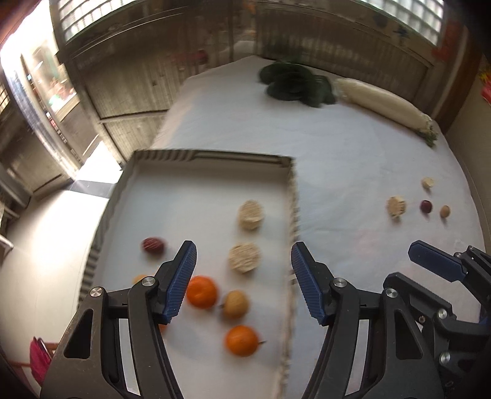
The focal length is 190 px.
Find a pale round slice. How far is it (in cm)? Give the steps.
Location: (244, 257)
Edge pixels: (228, 257), (260, 257)
Size in pixels = 260 - 228 = 32 px
Physical size ~ 3.1 cm
Depth = focal length * physical size / size in pixels = 190 * 3.1 / 32 = 18.4 cm
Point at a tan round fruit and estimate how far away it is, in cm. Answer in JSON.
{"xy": [236, 304], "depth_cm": 15.2}
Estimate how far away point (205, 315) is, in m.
0.17
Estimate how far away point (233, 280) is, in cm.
18.5
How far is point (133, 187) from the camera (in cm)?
24.2
